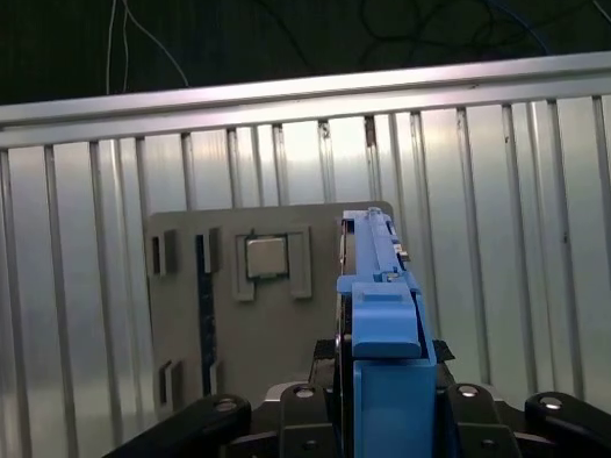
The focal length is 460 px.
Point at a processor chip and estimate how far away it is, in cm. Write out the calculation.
Pixel: (271, 255)
Opposite edges: (245, 257), (287, 257)
Span in the image = 287 − 245 = 42 px
Physical span ≈ 3.4 cm
Distance = focal length × physical span / span in the image = 460 × 3.4 / 42 = 37.2 cm
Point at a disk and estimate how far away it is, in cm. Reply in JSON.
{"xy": [380, 307], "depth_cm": 12.3}
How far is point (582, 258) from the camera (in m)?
0.400
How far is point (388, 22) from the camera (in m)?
1.248
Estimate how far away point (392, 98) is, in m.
0.401
